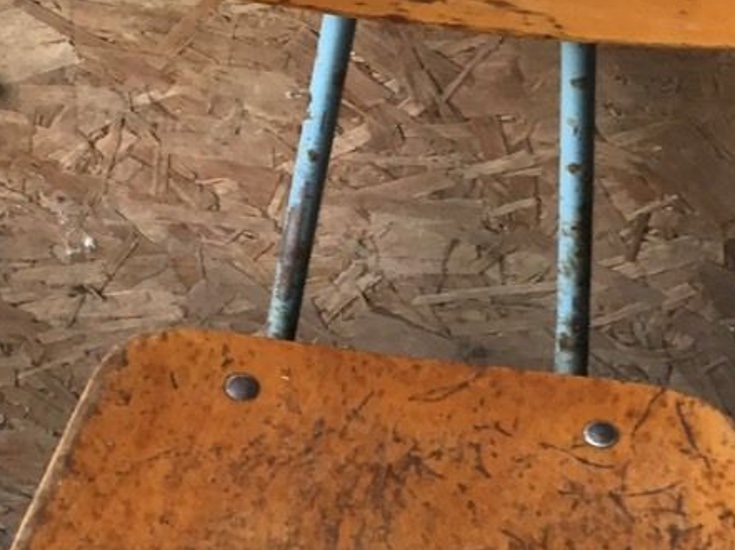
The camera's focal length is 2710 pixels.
dist the wooden school chair at 420,515 to the chair backrest support rod at 575,205: 6 in.
distance from pixel 190,34 to pixel 492,507: 10 in.
measured depth of the chair backrest support rod at 575,205: 43 in.
less depth (the wooden school chair at 420,515 vs pixel 409,250): The wooden school chair at 420,515.
camera-to-pixel 492,507 distance: 42 in.
distance camera to pixel 355,410: 44 in.
depth to pixel 190,34: 47 in.
pixel 409,250 → pixel 355,410 length: 6 in.
